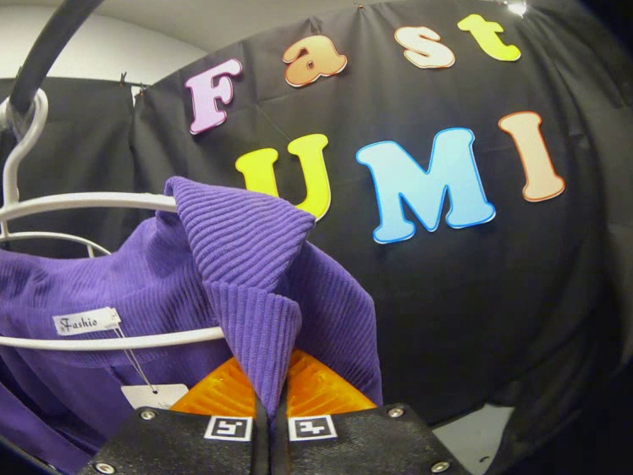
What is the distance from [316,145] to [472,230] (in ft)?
1.806

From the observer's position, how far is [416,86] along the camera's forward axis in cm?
67.9

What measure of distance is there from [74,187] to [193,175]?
24.49 inches

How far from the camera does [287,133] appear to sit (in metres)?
0.818

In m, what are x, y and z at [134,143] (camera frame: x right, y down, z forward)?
(-0.829, -0.488, 0.972)

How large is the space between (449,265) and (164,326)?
0.758 meters

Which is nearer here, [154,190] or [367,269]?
[367,269]

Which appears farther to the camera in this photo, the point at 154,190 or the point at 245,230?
the point at 154,190

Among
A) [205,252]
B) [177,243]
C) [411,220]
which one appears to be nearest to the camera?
[205,252]

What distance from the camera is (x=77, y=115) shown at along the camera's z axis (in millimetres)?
798

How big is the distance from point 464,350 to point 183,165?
1.274 m

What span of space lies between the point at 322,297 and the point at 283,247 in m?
0.043

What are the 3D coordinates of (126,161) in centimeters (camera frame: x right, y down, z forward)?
(-87.0, -39.4, 98.3)

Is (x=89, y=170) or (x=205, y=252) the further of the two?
(x=89, y=170)

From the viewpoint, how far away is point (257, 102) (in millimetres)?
833

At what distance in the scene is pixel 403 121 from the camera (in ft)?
2.330

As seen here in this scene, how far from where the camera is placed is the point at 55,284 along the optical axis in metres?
0.117

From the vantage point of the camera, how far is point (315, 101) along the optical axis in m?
0.780

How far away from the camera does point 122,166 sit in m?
0.973

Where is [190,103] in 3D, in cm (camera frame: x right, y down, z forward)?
(-49.9, -62.4, 89.9)

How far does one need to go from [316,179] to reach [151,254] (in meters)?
0.720

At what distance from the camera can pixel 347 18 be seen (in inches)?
27.34

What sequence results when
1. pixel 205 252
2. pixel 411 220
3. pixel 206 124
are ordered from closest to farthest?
pixel 205 252 < pixel 411 220 < pixel 206 124
